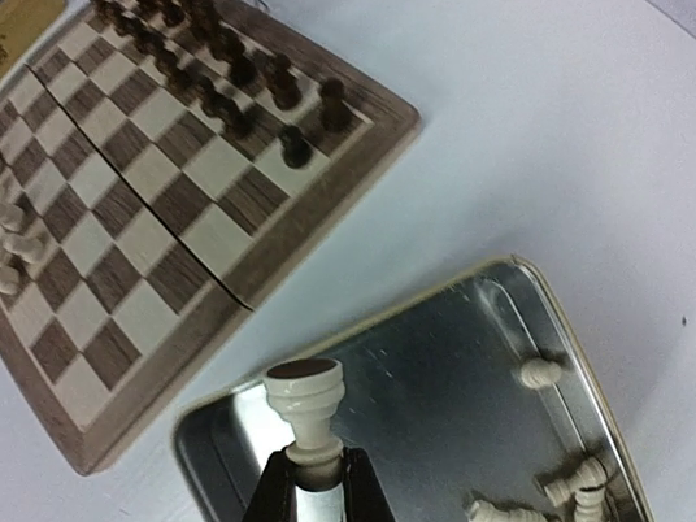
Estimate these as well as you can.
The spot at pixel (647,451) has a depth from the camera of 21.1 cm.
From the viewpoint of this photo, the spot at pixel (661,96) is 26.4 cm away.
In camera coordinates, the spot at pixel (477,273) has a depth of 19.2 cm.
